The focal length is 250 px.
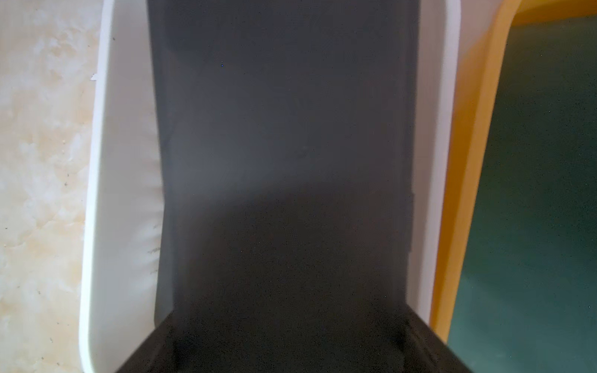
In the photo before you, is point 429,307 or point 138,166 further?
point 138,166

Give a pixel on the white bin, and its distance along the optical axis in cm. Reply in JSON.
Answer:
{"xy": [98, 188], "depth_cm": 12.0}

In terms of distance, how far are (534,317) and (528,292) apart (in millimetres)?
10

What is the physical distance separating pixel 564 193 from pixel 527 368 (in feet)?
0.26

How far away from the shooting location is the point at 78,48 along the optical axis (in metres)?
0.19

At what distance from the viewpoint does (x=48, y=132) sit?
19.4 centimetres

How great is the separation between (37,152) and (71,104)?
4.8 centimetres

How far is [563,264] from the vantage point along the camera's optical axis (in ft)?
0.40

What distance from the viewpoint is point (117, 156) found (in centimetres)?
12.8

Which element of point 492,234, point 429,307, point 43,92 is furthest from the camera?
point 43,92

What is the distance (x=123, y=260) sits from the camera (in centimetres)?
13.7

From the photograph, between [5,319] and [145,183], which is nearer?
[145,183]

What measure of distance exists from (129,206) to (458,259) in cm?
16.6

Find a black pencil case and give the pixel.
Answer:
(284,110)

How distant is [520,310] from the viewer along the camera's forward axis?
129 mm

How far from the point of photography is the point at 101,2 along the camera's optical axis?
184 mm

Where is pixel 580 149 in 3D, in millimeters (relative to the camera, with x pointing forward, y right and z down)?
(117, 126, -16)

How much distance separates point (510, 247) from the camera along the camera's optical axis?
131mm

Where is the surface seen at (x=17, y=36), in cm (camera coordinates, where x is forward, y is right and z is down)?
(19.2, -23.3, -11.6)

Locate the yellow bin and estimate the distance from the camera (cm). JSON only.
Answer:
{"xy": [477, 110], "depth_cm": 10.5}
